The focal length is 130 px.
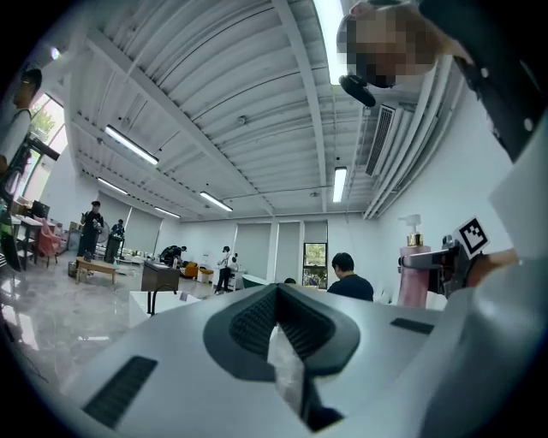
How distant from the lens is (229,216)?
4696 mm

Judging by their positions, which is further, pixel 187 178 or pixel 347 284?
pixel 187 178

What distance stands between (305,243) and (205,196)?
10.539 ft

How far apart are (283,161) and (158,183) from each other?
371.7 centimetres

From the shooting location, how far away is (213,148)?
1.89 m

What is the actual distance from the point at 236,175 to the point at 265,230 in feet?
8.06

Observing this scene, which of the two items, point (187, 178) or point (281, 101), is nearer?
point (281, 101)

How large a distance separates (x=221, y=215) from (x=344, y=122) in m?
4.54

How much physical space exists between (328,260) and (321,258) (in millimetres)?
294

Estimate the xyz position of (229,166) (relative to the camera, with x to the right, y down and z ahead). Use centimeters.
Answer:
(-84.9, -103.3, 230.6)

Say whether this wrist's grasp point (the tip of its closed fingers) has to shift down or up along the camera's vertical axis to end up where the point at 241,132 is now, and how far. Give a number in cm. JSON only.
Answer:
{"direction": "up", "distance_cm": 137.1}

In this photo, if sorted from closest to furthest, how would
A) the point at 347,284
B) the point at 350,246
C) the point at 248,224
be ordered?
the point at 347,284 → the point at 350,246 → the point at 248,224

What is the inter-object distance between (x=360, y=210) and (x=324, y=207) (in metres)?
1.08

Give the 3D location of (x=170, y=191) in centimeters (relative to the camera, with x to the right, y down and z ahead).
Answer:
(-330.6, -92.5, 344.4)

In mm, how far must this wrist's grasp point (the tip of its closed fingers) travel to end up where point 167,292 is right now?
2067

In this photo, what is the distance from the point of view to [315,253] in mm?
3885

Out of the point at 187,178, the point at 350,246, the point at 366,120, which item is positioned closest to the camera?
the point at 366,120

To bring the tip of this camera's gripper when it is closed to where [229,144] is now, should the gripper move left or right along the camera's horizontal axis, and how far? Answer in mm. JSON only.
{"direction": "left", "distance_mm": 758}

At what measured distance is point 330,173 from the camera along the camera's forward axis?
2.37m

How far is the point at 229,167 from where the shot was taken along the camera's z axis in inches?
89.90

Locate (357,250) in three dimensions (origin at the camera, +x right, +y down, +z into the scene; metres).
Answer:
(2.375, 0.865, 3.266)

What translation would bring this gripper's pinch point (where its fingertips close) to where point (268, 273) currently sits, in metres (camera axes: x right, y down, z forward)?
(-0.195, 1.696, 3.927)

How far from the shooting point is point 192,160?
225.6 centimetres

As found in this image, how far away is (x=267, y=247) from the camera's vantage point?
171.41 inches

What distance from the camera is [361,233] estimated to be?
334.7 centimetres

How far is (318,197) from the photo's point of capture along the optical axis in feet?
10.74

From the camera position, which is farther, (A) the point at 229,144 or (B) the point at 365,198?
(B) the point at 365,198
